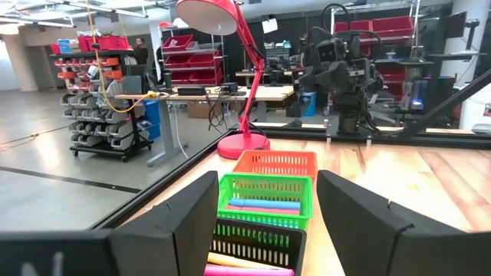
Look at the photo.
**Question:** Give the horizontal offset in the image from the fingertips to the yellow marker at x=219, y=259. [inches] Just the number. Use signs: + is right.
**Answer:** -1.8

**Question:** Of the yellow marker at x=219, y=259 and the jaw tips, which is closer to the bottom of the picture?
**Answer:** The yellow marker at x=219, y=259.

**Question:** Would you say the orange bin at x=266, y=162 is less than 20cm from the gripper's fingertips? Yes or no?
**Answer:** No.

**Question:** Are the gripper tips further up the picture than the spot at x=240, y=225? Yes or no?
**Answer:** Yes.

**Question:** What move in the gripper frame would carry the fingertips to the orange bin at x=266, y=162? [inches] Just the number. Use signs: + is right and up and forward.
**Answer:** 1.1, -6.6, 15.1

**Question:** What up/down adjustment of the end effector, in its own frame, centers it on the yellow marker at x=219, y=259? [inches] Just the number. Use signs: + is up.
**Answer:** -7.3

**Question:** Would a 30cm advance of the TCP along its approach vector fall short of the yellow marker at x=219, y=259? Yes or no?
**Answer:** No.

